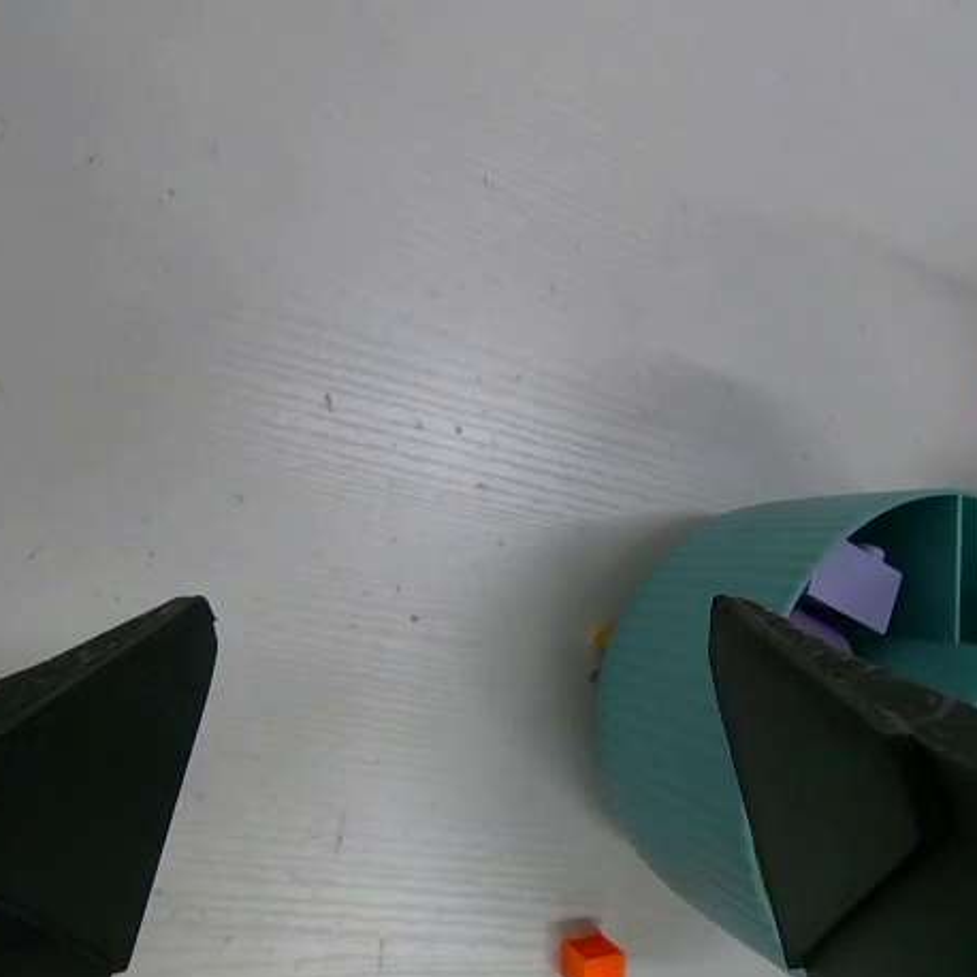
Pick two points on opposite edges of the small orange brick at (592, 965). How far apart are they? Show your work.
Real size ≈ 2.3 cm
Edge pixels: (559, 965), (626, 965)
Apparent size = 626 − 559 = 67 px
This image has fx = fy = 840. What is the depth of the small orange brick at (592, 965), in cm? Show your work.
Distance from the camera = focal length × real size / apparent size = 840 × 2.3 / 67 = 28.8 cm
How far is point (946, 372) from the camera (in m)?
0.366
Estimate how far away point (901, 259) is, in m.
0.357
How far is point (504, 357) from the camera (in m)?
0.281
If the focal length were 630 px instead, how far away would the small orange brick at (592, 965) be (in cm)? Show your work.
Distance from the camera = focal length × real size / apparent size = 630 × 2.3 / 67 = 21.6 cm
